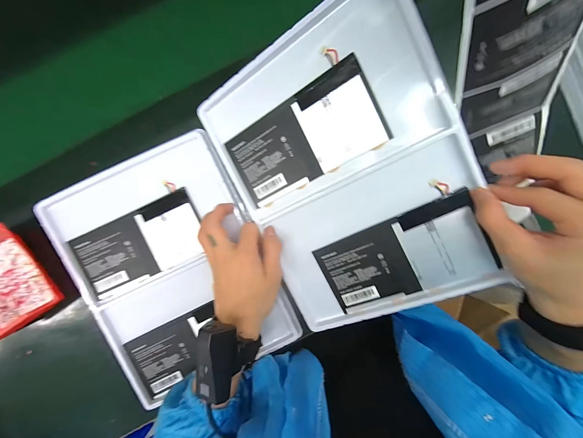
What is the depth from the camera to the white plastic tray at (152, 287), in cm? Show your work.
Edges: (157, 146), (262, 355)
Real size across the line of sight ~ 32.6 cm
Apparent size = sqrt((262 - 157)**2 + (355 - 146)**2) = 234 px
Focal length ~ 250 px
Distance from the camera = focal length * real size / apparent size = 250 * 32.6 / 234 = 34.8 cm
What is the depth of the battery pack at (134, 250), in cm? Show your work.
Edges: (82, 271), (199, 216)
Real size across the line of sight ~ 18.0 cm
Apparent size = sqrt((199 - 82)**2 + (271 - 216)**2) = 129 px
Distance from the camera = focal length * real size / apparent size = 250 * 18.0 / 129 = 34.9 cm
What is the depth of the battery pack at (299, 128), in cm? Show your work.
Edges: (233, 164), (372, 92)
Real size across the line of sight ~ 17.6 cm
Apparent size = sqrt((372 - 233)**2 + (164 - 92)**2) = 157 px
Distance from the camera = focal length * real size / apparent size = 250 * 17.6 / 157 = 28.0 cm
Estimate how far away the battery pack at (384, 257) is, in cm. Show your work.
Edges: (332, 292), (480, 228)
Real size across the line of sight ~ 18.2 cm
Apparent size = sqrt((480 - 332)**2 + (292 - 228)**2) = 161 px
Distance from the camera = focal length * real size / apparent size = 250 * 18.2 / 161 = 28.3 cm
